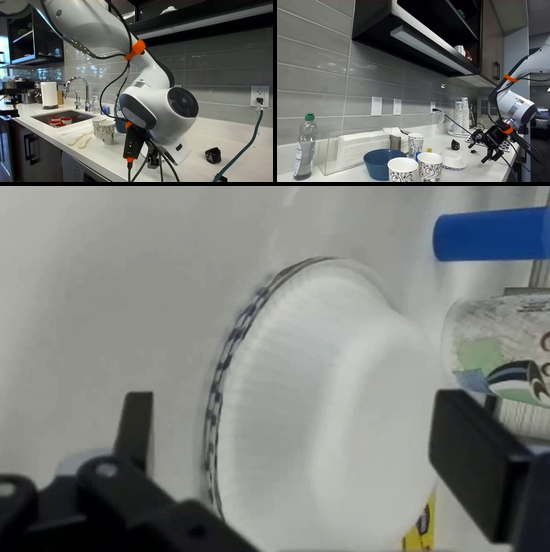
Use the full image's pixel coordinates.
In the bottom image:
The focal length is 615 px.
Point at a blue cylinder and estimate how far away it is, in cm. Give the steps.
Location: (494, 234)
Opposite edges: (494, 211), (497, 260)
Apparent size = √((497 - 494)² + (260 - 211)²) = 49 px
Real size ≈ 2.9 cm
Distance = focal length × real size / apparent size = 615 × 2.9 / 49 = 36.4 cm
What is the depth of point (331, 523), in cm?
24.3
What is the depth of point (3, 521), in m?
0.101
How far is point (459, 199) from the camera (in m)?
0.412
